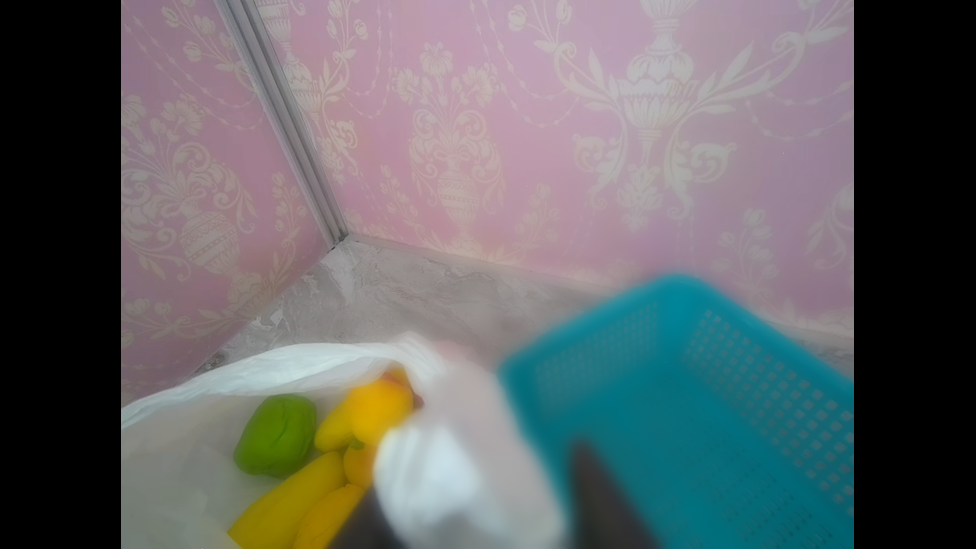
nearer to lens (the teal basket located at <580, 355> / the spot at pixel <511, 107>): the teal basket located at <580, 355>
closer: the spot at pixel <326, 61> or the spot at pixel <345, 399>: the spot at pixel <345, 399>
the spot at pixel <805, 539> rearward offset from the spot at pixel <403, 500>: 223 mm
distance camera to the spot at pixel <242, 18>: 513 mm
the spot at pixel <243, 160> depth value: 579 mm
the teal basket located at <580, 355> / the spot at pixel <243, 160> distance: 615 mm
